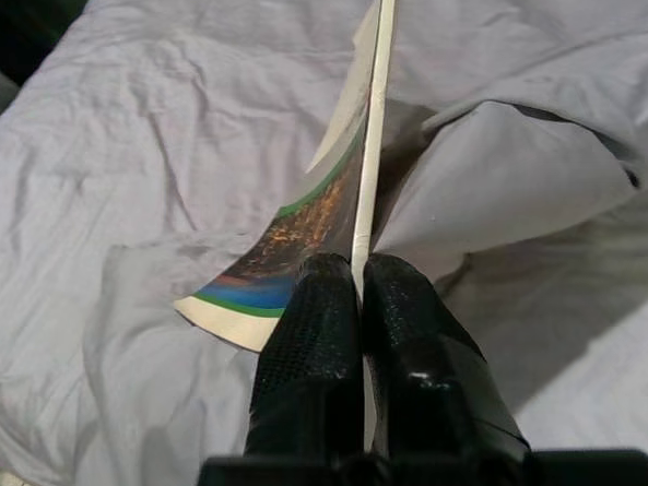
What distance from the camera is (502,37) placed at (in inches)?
16.69

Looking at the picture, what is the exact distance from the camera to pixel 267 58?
1.978 ft

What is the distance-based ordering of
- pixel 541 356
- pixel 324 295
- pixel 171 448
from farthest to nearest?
pixel 171 448, pixel 541 356, pixel 324 295

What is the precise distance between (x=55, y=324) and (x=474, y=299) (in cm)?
45.3

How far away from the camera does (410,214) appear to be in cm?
12.4

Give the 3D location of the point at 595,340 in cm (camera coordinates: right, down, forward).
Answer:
(14.9, 5.4, 24.0)

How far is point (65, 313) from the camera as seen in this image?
0.49 metres

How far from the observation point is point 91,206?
58.7 centimetres

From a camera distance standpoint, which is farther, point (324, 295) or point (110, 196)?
point (110, 196)

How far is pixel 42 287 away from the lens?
0.54 m

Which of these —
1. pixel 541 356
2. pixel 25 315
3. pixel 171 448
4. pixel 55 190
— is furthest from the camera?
pixel 55 190

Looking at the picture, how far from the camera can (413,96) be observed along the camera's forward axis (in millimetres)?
436

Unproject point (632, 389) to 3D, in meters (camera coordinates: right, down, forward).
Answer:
(0.165, 0.078, 0.233)

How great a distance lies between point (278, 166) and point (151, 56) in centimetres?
45.6

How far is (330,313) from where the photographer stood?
0.235 ft

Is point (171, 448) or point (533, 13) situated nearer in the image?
point (171, 448)

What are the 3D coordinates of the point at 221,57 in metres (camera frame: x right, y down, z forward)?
(-0.155, -0.280, 0.659)

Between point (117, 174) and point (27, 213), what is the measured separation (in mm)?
156

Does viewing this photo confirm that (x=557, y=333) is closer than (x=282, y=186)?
Yes

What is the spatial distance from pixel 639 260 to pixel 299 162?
0.31 m

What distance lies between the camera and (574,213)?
174 millimetres

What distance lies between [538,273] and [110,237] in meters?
0.47

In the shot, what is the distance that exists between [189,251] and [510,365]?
1.022ft
